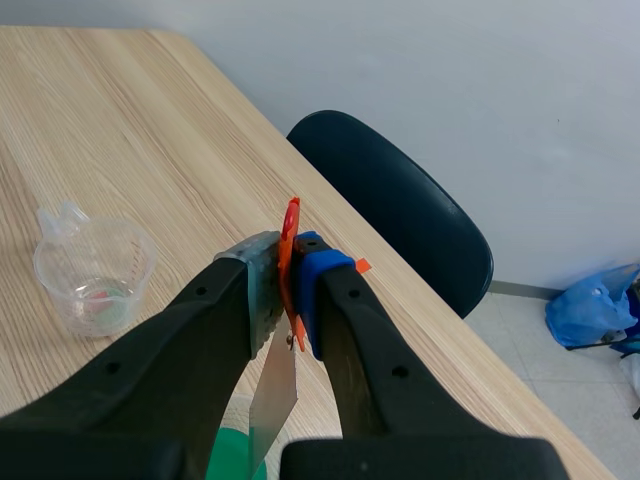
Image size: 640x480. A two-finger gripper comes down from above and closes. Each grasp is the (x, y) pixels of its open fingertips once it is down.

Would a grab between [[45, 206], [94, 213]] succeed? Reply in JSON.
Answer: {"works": false, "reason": "slips"}

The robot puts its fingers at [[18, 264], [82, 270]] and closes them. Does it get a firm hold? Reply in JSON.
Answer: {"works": true}

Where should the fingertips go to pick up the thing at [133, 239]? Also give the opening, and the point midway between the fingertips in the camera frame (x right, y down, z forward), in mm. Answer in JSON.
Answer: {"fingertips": [[125, 265], [164, 261]], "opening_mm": 36, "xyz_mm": [-177, 26, 383]}

